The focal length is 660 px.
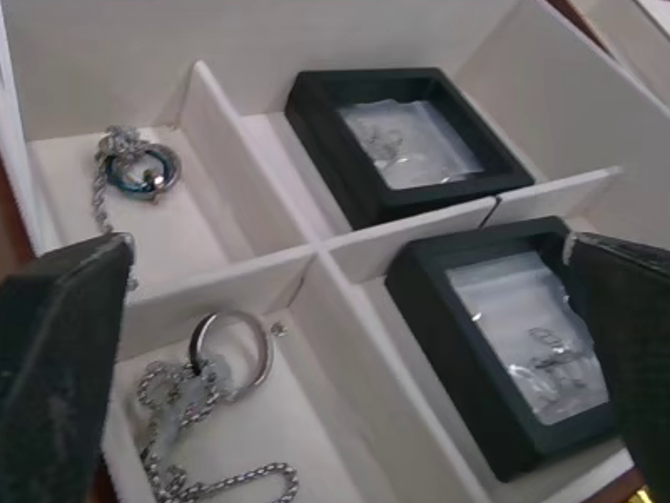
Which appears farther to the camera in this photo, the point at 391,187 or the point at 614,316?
the point at 391,187

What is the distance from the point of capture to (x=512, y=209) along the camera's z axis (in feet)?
0.75

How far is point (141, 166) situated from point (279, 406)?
0.276 ft

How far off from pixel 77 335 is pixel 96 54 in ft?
0.42

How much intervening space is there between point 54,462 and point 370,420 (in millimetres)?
105

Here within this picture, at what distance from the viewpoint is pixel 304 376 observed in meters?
0.18

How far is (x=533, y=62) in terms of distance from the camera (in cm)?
26.9

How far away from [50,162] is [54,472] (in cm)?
13.8

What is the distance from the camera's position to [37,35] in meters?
0.17

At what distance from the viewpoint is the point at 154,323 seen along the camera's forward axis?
0.509ft

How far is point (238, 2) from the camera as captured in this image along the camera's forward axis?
0.645 ft

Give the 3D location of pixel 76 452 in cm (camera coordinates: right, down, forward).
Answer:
(-3.0, 2.3, 7.8)

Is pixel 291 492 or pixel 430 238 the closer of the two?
pixel 291 492

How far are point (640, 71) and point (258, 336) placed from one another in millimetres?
315

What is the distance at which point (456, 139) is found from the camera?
258 millimetres

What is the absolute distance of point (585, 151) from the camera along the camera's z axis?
0.26m

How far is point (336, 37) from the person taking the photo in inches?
9.04

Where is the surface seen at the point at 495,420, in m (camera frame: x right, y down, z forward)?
(0.041, 0.043, 0.176)

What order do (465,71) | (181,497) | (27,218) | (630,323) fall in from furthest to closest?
(465,71)
(181,497)
(27,218)
(630,323)

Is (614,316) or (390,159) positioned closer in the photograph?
(614,316)

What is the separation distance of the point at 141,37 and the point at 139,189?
4.5 cm

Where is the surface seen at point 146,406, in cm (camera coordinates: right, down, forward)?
(-4.5, 3.7, 15.8)

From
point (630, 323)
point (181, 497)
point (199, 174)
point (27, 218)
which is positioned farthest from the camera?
point (199, 174)
